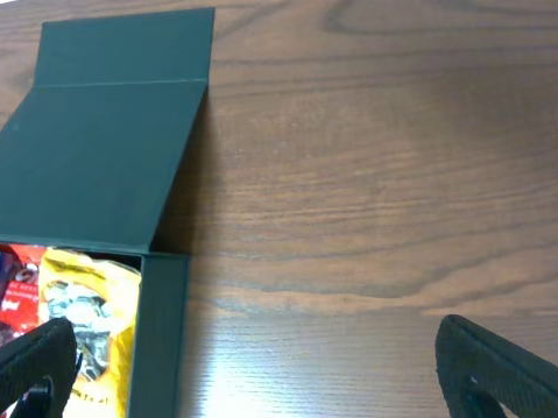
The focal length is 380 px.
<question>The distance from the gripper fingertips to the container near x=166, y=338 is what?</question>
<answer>22.7 centimeters</answer>
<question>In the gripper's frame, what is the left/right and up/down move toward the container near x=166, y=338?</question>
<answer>6.8 centimeters to the left, 14.8 centimeters down</answer>
